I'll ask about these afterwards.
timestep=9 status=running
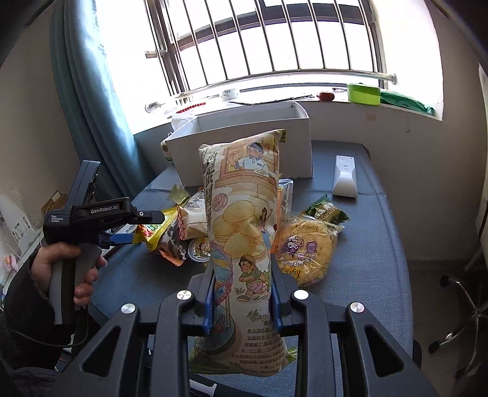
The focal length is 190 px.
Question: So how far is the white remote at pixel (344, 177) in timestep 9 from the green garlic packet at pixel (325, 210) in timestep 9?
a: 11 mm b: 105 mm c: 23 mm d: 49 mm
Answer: b

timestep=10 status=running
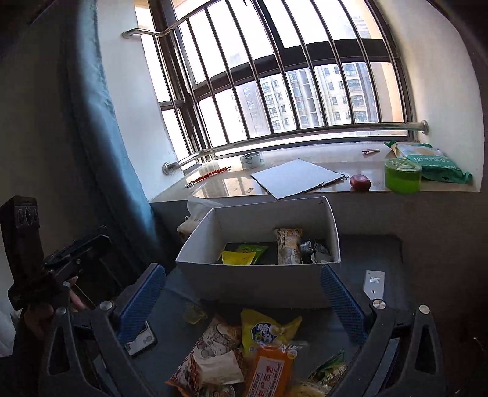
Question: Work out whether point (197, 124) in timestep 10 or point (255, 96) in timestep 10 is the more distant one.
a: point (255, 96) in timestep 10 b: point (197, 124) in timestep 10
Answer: b

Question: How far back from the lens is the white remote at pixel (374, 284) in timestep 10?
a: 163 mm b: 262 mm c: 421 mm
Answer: b

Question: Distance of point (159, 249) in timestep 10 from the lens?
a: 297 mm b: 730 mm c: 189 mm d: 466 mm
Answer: b

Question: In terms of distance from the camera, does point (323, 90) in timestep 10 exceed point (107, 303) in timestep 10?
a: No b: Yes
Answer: b

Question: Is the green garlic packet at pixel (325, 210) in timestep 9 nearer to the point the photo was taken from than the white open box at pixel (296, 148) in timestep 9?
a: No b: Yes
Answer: b

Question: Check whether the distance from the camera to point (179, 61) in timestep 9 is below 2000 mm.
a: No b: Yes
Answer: b

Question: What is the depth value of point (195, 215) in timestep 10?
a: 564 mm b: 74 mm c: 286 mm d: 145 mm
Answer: a

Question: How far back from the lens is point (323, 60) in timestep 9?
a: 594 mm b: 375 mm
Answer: a

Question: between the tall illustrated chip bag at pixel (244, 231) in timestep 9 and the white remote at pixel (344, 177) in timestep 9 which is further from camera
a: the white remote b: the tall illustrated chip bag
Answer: a

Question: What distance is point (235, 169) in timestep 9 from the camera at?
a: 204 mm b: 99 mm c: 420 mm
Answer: b

